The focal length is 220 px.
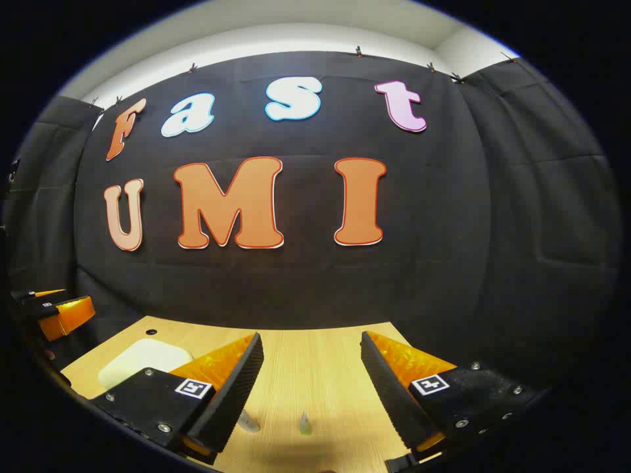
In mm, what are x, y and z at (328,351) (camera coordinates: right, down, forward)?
(45, 408, 573)

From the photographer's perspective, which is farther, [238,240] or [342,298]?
[342,298]

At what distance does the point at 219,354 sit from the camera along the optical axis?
10.4cm

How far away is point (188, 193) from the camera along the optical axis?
57.3 centimetres

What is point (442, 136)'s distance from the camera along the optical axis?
0.60 metres

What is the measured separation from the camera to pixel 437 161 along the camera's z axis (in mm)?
624

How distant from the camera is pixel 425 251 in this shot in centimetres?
68.4

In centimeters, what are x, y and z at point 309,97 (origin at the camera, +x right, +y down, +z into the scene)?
(-1.1, -52.2, 55.4)

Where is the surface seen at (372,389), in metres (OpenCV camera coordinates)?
(0.149, 0.429, 0.379)

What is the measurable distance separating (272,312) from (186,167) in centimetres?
63.8

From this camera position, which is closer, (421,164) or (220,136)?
(220,136)

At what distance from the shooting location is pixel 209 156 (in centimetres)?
56.2

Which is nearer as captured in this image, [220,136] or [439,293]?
[220,136]

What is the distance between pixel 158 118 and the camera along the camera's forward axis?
0.51m

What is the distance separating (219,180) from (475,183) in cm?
89.9

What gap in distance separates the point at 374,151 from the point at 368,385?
0.76 m

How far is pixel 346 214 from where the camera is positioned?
63.6 cm

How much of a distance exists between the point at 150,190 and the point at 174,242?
0.24m

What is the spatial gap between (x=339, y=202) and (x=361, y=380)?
1.908 ft

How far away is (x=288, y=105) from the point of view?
21.95 inches

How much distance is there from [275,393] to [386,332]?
1.490ft
